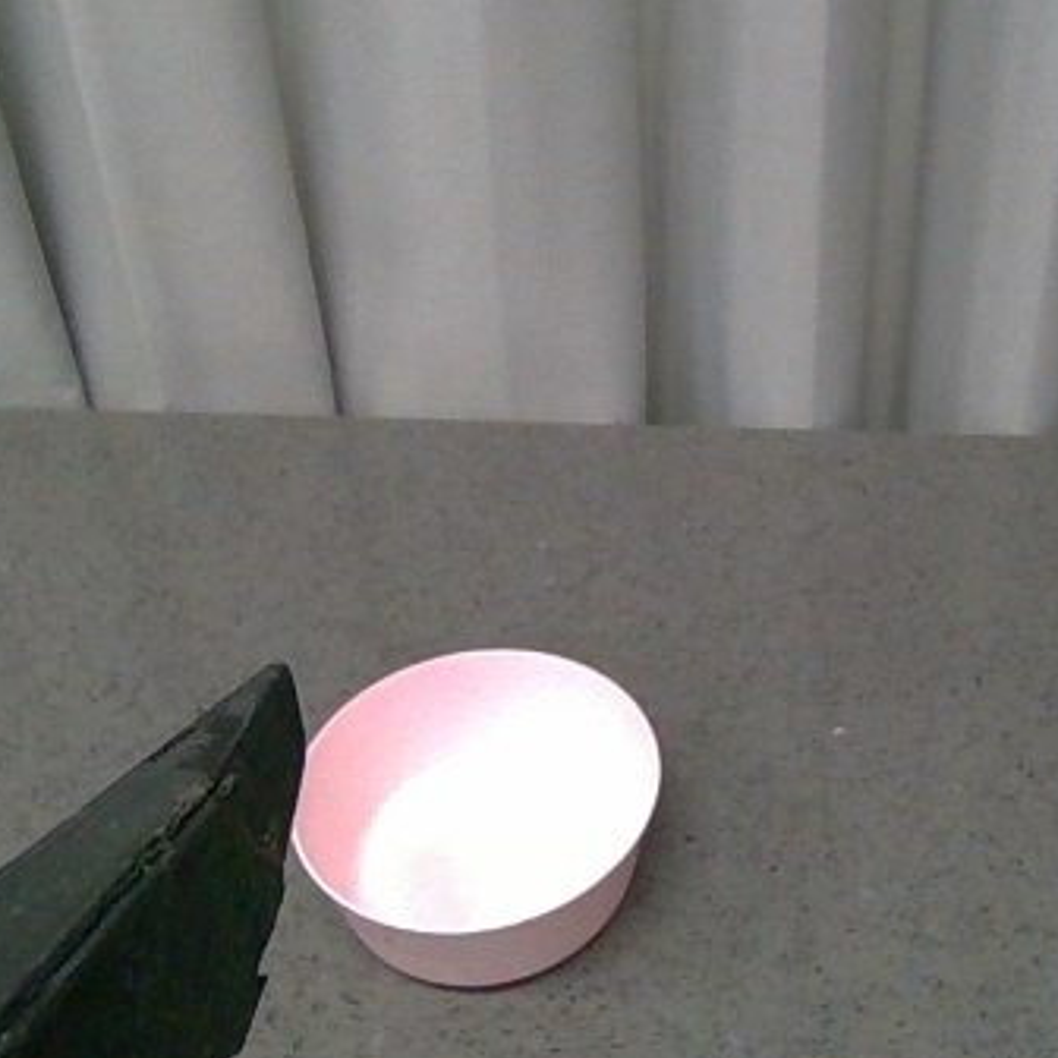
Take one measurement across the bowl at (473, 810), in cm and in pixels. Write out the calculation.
Real span: about 12.0 cm
Edges: (416, 974), (522, 654)
Span in the image = sqrt((522 - 416)^2 + (974 - 654)^2) = 337 px
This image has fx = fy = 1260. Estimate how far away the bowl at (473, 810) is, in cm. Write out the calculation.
Distance from the camera = focal length * real span / span in the image = 1260 * 12.0 / 337 = 44.9 cm
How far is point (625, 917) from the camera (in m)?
0.423
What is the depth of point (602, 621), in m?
0.553
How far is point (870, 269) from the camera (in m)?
0.677
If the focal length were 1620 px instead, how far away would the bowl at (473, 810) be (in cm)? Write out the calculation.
Distance from the camera = focal length * real span / span in the image = 1620 * 12.0 / 337 = 57.7 cm
